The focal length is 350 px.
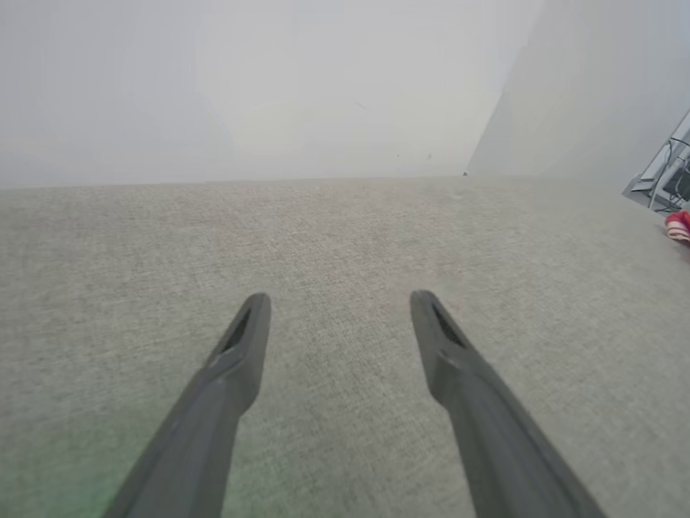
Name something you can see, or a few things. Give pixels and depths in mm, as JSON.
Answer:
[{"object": "white wall", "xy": [206, 86], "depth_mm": 351}]

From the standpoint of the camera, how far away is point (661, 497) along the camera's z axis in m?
0.123

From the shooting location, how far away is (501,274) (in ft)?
0.713

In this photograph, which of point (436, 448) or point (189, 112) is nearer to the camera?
point (436, 448)

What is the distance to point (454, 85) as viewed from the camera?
20.83 inches

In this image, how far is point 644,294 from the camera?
226mm

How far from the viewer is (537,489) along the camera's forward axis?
0.051 meters

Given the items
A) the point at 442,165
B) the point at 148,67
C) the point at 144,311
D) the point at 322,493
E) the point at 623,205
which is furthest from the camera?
the point at 442,165

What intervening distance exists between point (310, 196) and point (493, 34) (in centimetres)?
45.2

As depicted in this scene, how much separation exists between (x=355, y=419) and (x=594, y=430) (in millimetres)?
96

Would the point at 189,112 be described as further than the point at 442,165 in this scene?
No

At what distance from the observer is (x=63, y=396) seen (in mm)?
113

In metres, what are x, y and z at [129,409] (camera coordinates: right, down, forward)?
(-0.070, 0.049, 0.114)

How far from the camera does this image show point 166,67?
32.2 cm

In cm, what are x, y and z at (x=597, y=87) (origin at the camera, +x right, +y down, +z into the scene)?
(51.4, -34.9, 69.6)

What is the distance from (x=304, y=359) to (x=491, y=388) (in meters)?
0.088

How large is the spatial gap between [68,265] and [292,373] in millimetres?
118

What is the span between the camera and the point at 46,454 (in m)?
0.099
